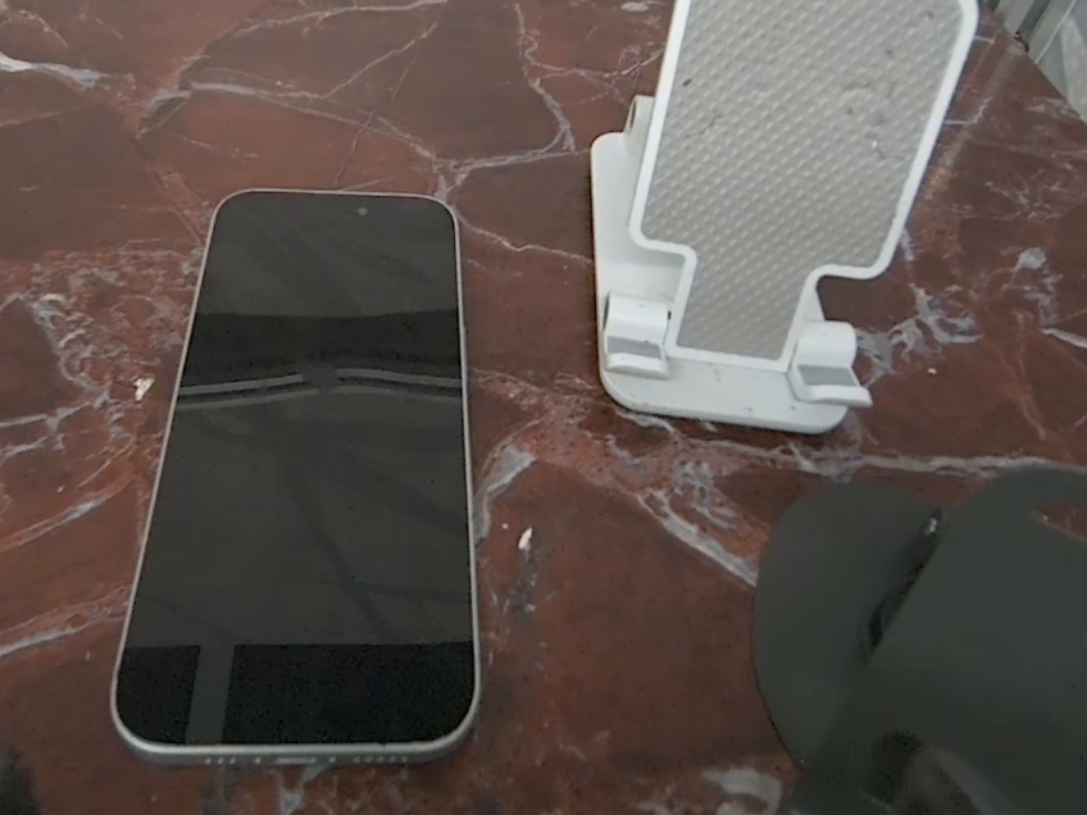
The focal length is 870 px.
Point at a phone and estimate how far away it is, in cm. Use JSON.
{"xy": [304, 601], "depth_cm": 17.9}
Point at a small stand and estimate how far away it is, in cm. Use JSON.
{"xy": [758, 174], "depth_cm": 20.8}
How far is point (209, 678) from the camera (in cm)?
16.8
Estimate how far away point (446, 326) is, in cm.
23.3
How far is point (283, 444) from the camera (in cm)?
20.3
